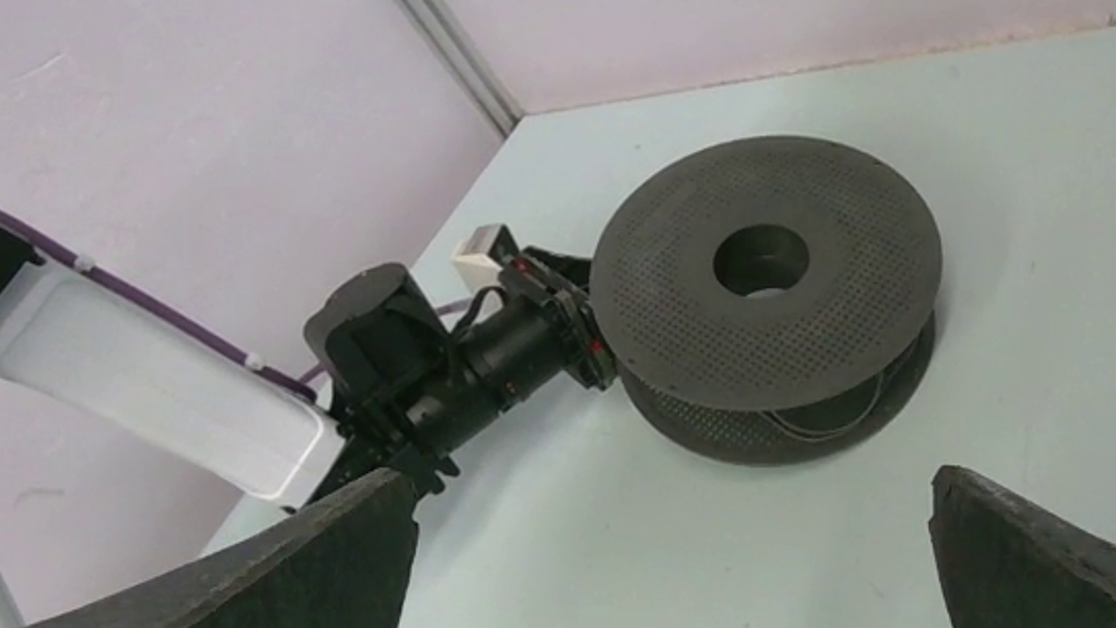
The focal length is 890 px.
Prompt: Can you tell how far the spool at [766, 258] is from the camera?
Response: 21.4 in.

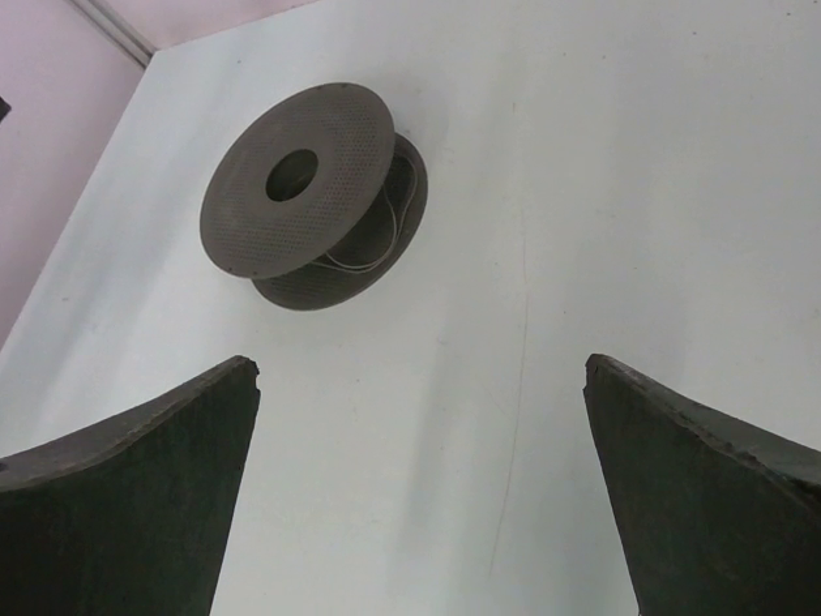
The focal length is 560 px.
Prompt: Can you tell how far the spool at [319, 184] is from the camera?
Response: 17.9 in.

